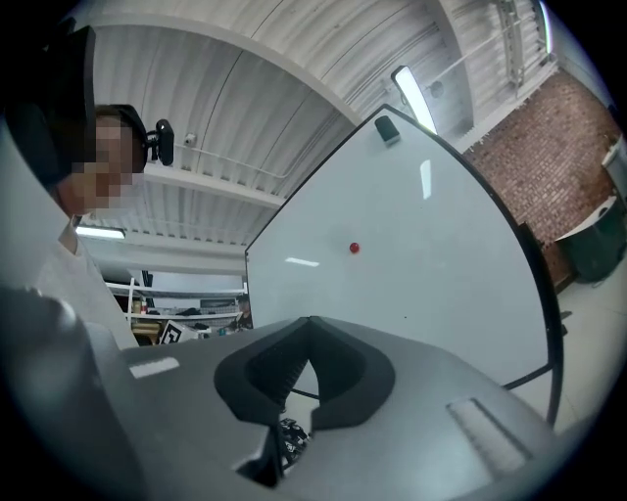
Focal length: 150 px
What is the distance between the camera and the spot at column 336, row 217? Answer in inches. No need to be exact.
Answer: About 19 inches.
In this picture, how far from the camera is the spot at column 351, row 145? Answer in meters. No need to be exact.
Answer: About 0.47 meters.
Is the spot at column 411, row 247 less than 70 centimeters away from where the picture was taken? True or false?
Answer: True.
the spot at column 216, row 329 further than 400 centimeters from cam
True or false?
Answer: False.
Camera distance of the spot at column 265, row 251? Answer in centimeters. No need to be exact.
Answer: About 79 centimeters.
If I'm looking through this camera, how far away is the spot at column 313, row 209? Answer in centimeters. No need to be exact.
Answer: About 56 centimeters.
